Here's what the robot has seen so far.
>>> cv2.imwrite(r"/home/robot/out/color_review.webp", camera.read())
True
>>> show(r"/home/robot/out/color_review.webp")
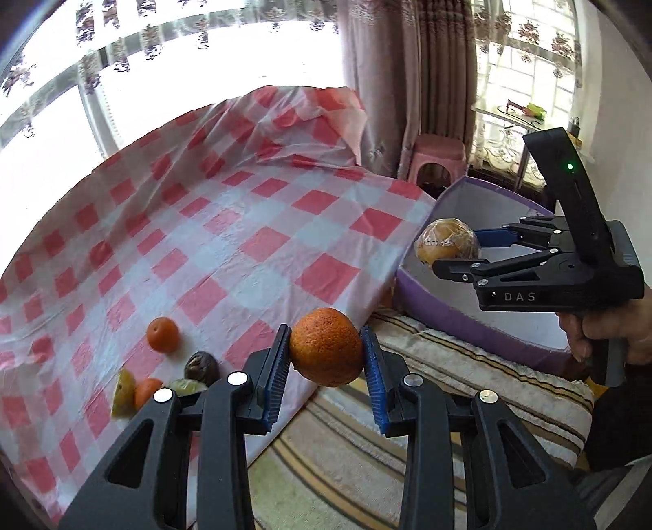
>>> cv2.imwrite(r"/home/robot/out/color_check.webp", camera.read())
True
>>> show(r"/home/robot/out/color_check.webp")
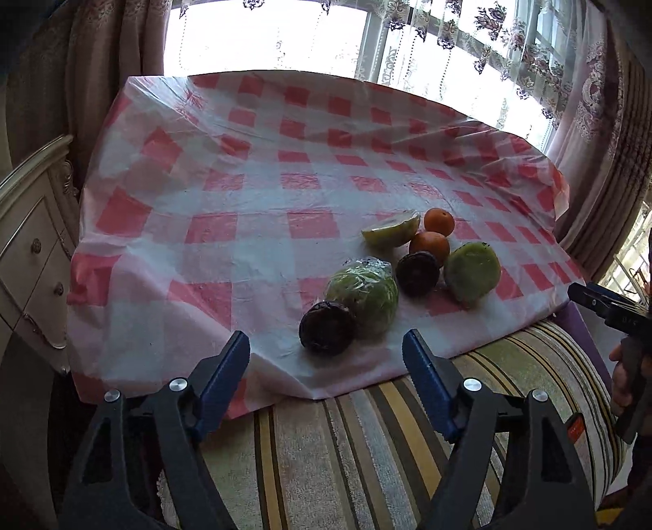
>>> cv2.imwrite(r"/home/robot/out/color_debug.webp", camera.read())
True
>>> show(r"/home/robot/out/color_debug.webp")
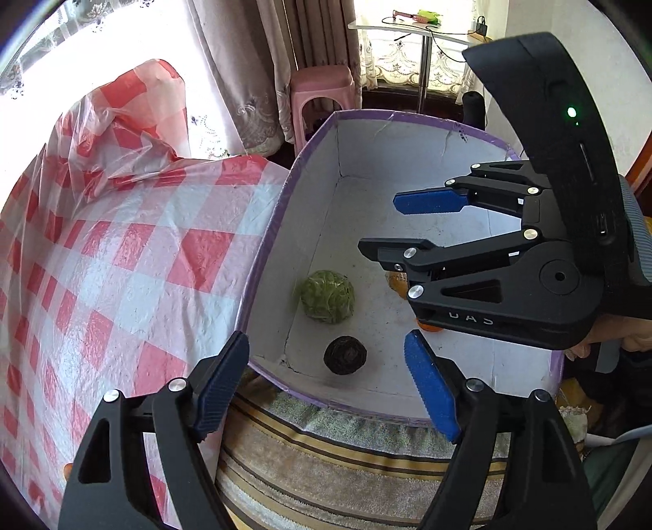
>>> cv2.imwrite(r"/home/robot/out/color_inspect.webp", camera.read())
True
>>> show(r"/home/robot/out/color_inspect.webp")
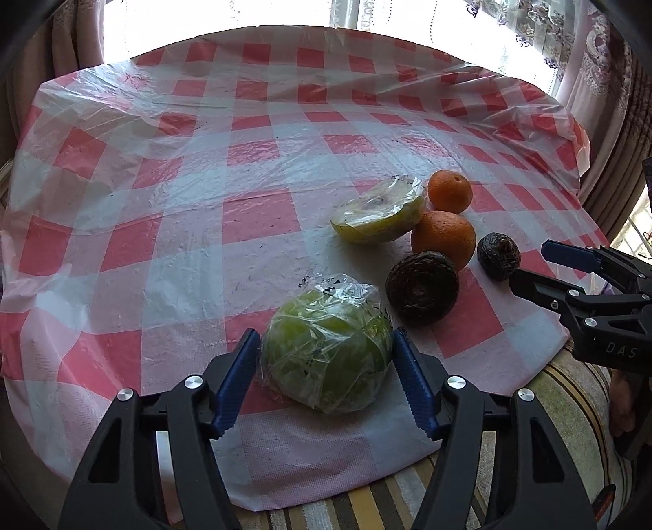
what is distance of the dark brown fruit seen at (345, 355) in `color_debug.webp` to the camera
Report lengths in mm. Measured from the camera, the dark brown fruit seen at (345, 355) in `color_debug.webp` is 234 mm away.
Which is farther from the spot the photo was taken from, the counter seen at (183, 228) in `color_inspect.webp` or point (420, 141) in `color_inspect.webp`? Between point (420, 141) in `color_inspect.webp` and the counter seen at (183, 228) in `color_inspect.webp`, the one that lies farther from the camera is point (420, 141) in `color_inspect.webp`.
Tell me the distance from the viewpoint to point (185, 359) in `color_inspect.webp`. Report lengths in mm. Point (185, 359) in `color_inspect.webp` has a depth from the camera of 114 mm.
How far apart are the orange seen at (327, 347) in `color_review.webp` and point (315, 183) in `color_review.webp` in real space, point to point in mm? The straight-line distance between the orange seen at (327, 347) in `color_review.webp` and point (315, 183) in `color_review.webp` is 380 mm.
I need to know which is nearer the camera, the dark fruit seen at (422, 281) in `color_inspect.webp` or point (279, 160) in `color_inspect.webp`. When the dark fruit seen at (422, 281) in `color_inspect.webp` and point (279, 160) in `color_inspect.webp` are compared by distance to the camera, the closer is the dark fruit seen at (422, 281) in `color_inspect.webp`.
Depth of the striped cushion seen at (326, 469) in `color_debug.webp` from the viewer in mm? The distance between the lens and the striped cushion seen at (326, 469) in `color_debug.webp` is 120 mm.
